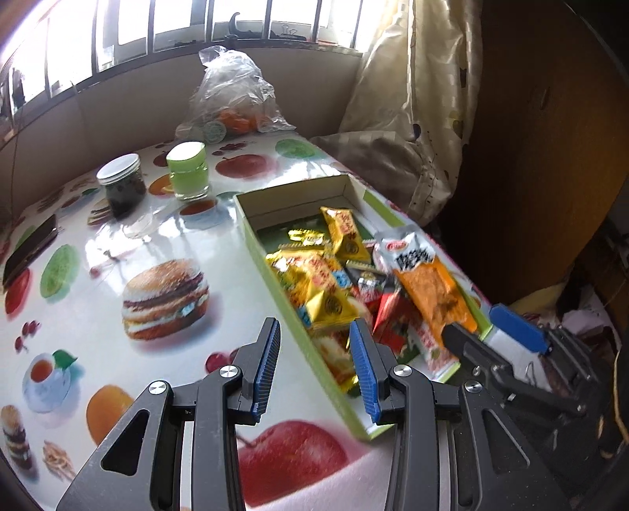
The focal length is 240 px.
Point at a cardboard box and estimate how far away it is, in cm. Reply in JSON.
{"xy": [263, 208], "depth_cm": 26.2}
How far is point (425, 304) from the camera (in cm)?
18.1
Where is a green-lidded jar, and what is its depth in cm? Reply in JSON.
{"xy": [186, 158], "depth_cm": 24.3}
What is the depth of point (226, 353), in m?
0.17
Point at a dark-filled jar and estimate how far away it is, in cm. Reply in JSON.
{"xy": [121, 180], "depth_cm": 23.3}
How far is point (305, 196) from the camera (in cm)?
28.0
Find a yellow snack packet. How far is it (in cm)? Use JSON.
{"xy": [348, 245], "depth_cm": 23.3}
